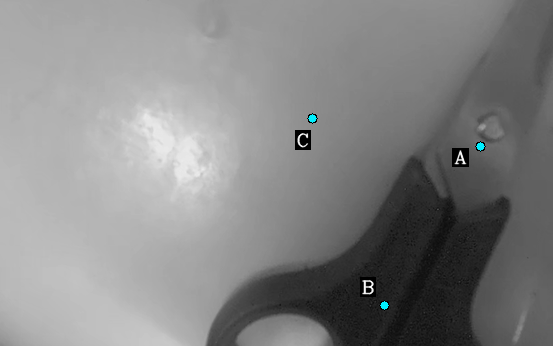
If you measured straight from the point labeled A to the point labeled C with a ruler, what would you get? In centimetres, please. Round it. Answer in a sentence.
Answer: The 3D distance between the point labeled A and the point labeled C comes to 3 cm.
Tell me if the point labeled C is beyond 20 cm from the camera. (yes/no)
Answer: no
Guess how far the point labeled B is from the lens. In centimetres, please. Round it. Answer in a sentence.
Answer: Relative to the camera, the point labeled B sits at a depth of 10 cm.
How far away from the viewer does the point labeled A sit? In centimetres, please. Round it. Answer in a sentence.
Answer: From where the picture was taken, the point labeled A is about 9 cm away.
